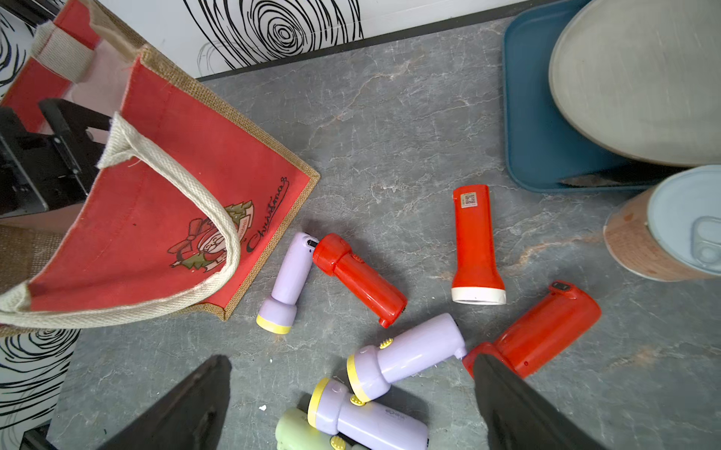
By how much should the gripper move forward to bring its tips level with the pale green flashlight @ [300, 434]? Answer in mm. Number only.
87
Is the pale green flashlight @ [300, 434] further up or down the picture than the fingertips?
down
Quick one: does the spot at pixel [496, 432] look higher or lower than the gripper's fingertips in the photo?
lower
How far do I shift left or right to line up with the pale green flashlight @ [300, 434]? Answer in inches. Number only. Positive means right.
-2.3
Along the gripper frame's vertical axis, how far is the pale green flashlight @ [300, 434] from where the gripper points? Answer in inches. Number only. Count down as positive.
8.9
